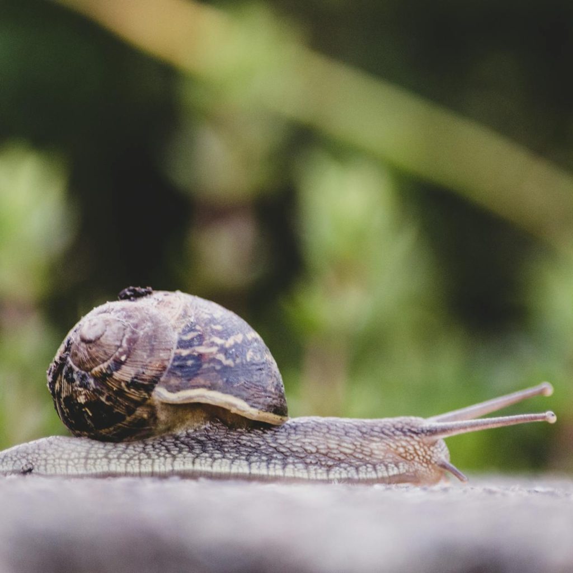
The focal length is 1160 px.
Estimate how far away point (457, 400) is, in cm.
19.6
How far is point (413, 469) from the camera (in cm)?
14.8
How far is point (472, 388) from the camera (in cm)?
20.1
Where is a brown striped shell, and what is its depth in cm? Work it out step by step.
Pixel: (161, 367)
Endpoints: (47, 371), (276, 364)
Span in pixels = sqrt((276 - 47)**2 + (371 - 364)**2) = 229 px
Physical span ~ 2.9 cm
Depth = focal length * physical span / span in pixels = 1160 * 2.9 / 229 = 14.7 cm
